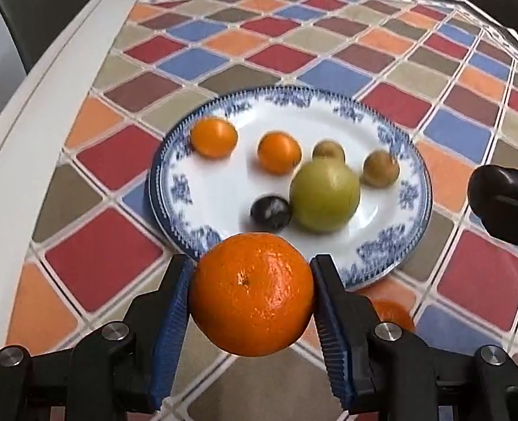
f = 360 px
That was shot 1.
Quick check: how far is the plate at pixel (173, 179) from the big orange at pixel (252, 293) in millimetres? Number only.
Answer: 185
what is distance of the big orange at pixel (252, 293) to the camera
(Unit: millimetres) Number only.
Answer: 100
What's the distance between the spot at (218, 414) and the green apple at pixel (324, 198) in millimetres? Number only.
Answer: 144
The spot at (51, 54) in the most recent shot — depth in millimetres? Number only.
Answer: 445
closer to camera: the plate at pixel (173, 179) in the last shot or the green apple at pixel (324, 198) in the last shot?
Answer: green apple
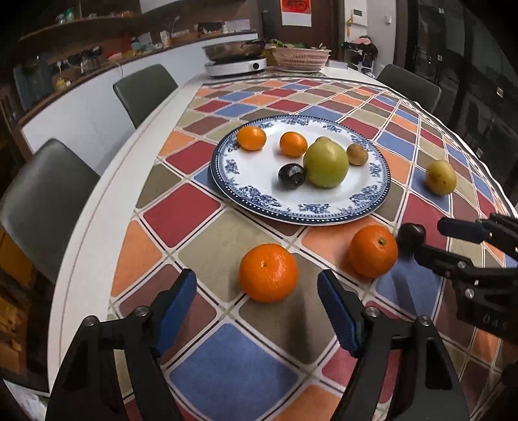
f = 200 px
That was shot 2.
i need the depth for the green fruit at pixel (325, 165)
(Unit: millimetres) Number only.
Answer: 175
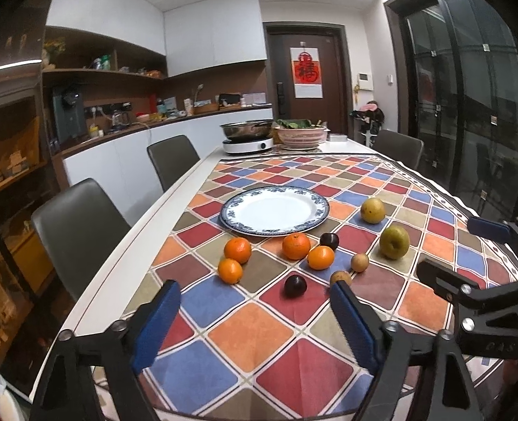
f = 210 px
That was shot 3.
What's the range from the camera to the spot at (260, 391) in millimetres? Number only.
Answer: 139
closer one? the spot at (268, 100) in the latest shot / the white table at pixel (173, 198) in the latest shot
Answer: white table at pixel (173, 198) in the latest shot
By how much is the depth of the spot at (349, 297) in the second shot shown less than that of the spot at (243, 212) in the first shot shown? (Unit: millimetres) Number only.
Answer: 177
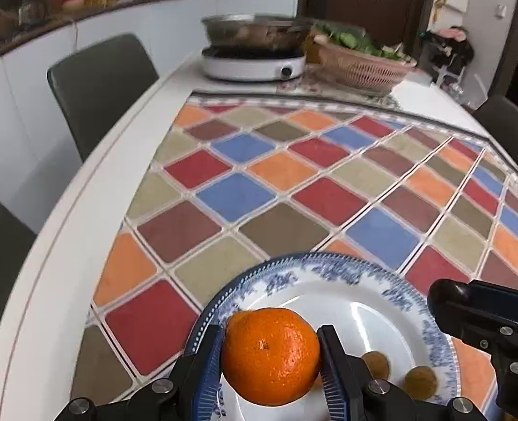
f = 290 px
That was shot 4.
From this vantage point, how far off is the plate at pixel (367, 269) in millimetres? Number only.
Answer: 240
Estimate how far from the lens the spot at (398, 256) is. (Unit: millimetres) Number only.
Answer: 269
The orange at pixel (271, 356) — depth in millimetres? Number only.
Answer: 88
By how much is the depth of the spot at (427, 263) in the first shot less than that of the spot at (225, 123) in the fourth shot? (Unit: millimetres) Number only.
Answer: 225
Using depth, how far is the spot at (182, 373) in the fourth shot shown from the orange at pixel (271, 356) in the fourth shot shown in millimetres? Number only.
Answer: 31
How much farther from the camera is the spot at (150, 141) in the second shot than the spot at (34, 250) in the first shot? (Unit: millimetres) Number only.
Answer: 83
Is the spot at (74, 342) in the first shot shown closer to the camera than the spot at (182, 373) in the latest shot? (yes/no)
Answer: No.
